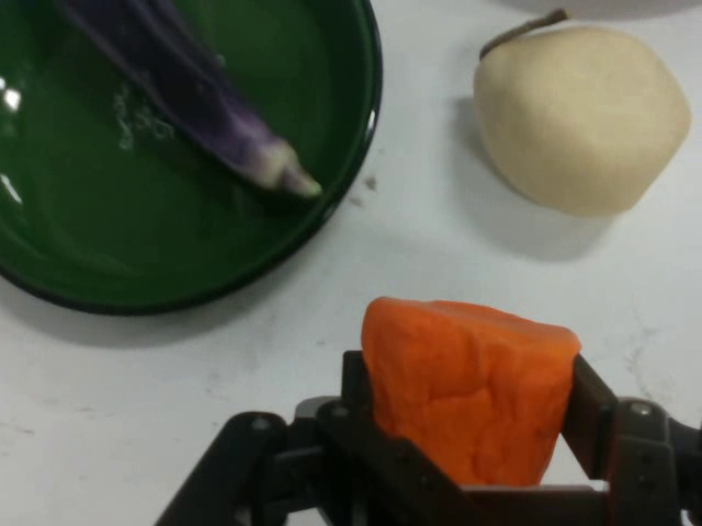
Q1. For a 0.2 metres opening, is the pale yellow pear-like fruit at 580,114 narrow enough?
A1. yes

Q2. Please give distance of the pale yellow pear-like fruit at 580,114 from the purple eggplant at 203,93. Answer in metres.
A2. 0.165 metres

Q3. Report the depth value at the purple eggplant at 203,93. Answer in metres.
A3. 0.307 metres

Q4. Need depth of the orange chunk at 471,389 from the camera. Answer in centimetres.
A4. 15.9 centimetres

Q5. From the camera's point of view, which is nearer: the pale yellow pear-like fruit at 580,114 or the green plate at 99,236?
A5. the pale yellow pear-like fruit

